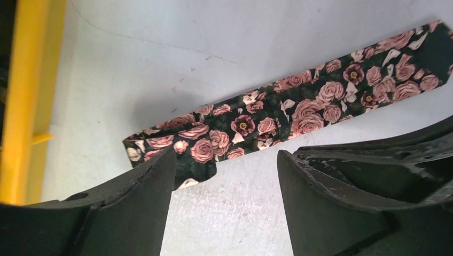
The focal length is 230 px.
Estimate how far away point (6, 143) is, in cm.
15.6
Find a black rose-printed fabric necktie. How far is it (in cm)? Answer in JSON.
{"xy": [401, 66], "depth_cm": 25.7}
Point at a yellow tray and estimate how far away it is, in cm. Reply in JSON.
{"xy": [40, 13], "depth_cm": 15.0}
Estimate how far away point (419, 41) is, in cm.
25.9
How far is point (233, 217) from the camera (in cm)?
26.8
